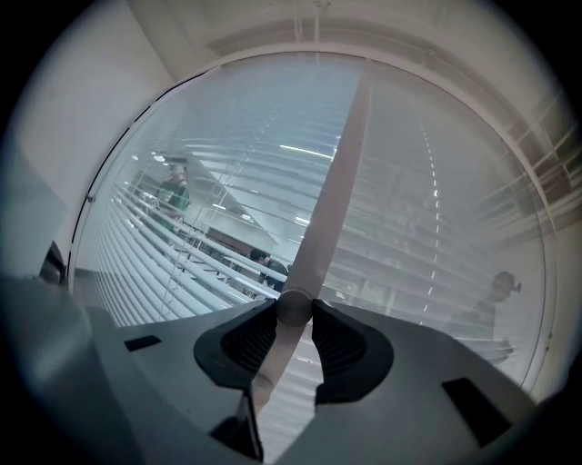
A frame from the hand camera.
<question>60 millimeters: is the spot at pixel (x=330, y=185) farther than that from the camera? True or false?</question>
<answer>true</answer>
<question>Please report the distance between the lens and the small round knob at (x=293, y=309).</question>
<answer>Roughly 105 millimeters.</answer>
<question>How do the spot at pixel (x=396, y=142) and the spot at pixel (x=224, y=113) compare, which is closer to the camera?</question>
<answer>The spot at pixel (x=396, y=142), by the look of it.</answer>
